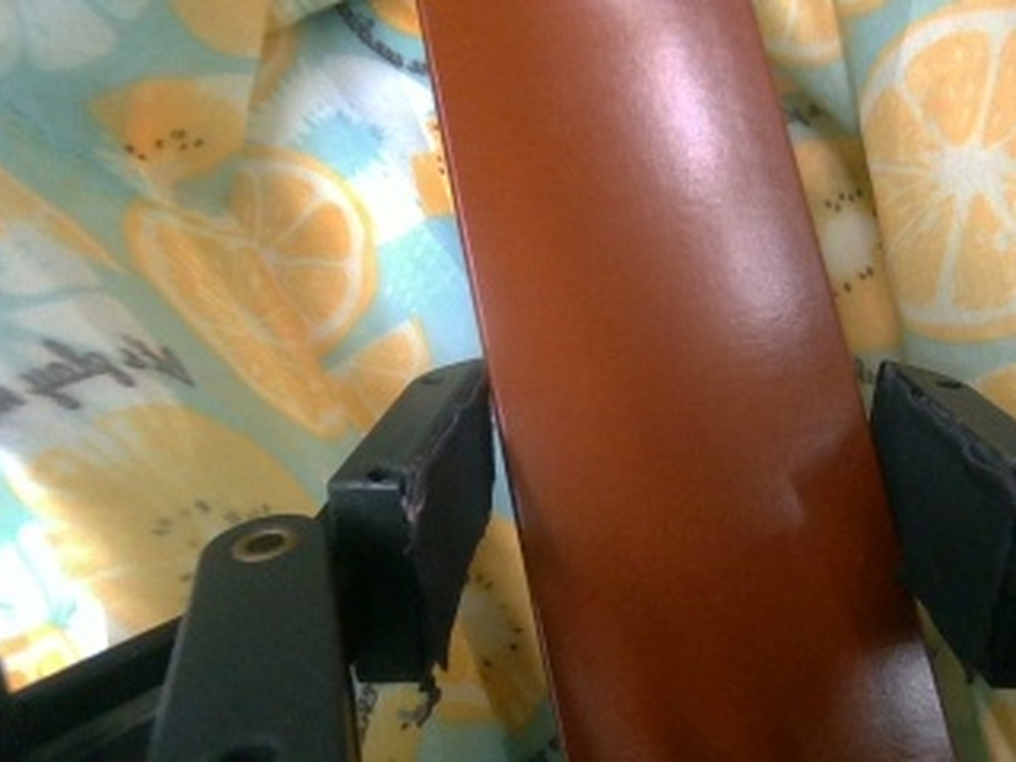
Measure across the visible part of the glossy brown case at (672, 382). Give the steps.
Real size ≈ 4.7 cm
Opposite edges: (499, 422), (846, 344)
Apparent size = √((846 − 499)² + (422 − 344)²) = 356 px
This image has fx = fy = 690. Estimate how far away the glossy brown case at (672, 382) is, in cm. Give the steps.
Depth = focal length × real size ÷ apparent size = 690 × 4.7 ÷ 356 = 9.1 cm
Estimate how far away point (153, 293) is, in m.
0.10
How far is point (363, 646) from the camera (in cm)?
7.2
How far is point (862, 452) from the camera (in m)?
0.09
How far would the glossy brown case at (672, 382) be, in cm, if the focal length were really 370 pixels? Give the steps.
Depth = focal length × real size ÷ apparent size = 370 × 4.7 ÷ 356 = 4.9 cm
